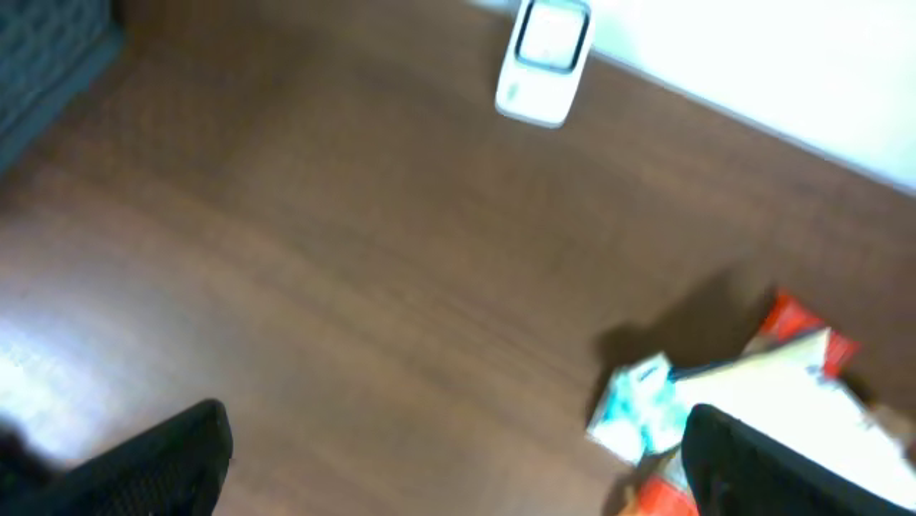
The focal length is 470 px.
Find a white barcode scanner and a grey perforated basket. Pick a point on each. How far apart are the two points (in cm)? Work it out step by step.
White barcode scanner: at (548, 49), depth ≈ 54.3 cm
Grey perforated basket: at (59, 33), depth ≈ 53.4 cm
Difference in the image plane ≈ 56.9 cm
Depth difference = 54.3 − 53.4 = 0.9 cm
Total distance = √(difference in the image plane² + depth difference²) = √(56.9² + 0.9²) = 56.9 cm
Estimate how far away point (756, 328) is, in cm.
51.2
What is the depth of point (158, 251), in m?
0.530
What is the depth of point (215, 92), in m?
0.599
